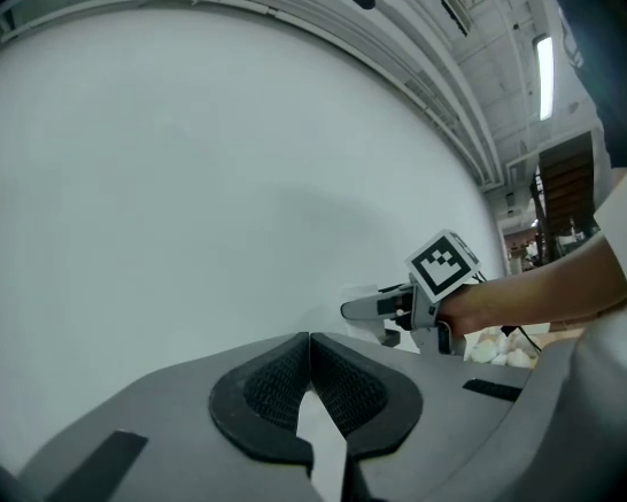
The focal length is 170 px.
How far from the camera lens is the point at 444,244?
0.178m

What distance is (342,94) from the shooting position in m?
0.571

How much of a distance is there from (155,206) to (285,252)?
8.75 inches

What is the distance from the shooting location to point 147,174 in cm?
19.4

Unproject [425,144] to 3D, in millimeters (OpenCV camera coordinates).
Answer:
(791, -740, 987)

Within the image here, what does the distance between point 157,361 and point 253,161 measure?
14.38 inches

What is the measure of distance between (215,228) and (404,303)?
0.296 meters

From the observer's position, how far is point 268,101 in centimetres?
35.4

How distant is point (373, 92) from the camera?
2.589 feet

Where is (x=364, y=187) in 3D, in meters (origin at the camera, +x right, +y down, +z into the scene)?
(0.145, -0.177, 0.463)

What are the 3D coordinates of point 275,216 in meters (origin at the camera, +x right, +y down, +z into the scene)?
(-0.068, -0.062, 0.301)

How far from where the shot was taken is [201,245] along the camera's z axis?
0.743 ft

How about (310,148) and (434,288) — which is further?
(310,148)

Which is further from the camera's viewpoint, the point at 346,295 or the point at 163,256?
the point at 346,295

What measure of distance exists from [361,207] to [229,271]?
13.60 inches

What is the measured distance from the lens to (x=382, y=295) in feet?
0.752

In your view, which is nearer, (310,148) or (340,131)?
(310,148)

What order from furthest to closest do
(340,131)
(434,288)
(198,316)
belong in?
(340,131) > (198,316) > (434,288)

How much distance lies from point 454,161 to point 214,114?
2.231m

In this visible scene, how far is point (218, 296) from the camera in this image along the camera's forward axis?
8.88 inches

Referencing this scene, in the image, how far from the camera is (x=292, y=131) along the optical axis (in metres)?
0.371

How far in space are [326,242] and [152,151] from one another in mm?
368

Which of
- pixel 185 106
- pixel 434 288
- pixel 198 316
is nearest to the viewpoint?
pixel 434 288
